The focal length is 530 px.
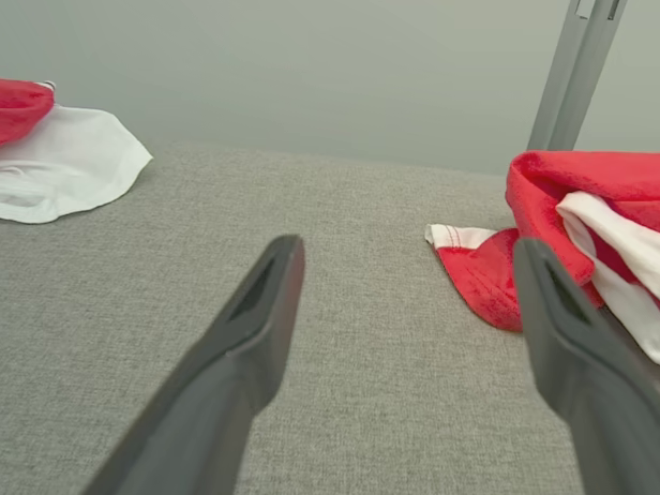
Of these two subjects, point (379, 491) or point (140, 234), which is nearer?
point (379, 491)

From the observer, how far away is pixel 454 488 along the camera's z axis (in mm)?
200

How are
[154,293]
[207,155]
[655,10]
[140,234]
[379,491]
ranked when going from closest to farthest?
[379,491], [154,293], [140,234], [207,155], [655,10]

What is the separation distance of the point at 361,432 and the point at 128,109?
0.652m

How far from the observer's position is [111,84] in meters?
0.720

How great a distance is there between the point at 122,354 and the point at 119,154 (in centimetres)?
17.6

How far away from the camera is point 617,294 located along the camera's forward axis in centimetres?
24.8

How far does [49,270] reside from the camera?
0.948 ft

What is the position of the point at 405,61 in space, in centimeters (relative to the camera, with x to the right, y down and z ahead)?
(10.0, -24.5, 66.7)

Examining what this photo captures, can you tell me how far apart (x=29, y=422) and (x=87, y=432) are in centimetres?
2.4

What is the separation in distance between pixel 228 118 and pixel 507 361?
1.915ft

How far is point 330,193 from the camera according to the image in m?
0.379

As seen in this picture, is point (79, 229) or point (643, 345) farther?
point (79, 229)

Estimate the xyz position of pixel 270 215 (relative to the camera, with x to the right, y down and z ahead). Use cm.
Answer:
(-3.7, -2.1, 34.5)

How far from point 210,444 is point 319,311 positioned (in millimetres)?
202

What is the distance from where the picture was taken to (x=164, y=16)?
2.175 feet

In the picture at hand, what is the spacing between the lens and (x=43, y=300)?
0.886 feet

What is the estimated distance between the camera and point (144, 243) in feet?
1.021

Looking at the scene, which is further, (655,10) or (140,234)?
(655,10)

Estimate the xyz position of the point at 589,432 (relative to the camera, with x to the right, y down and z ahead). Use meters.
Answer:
(0.036, 0.025, 0.069)

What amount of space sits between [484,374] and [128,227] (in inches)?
8.75

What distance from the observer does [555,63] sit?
25.66 inches

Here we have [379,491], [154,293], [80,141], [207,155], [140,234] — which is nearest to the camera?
[379,491]
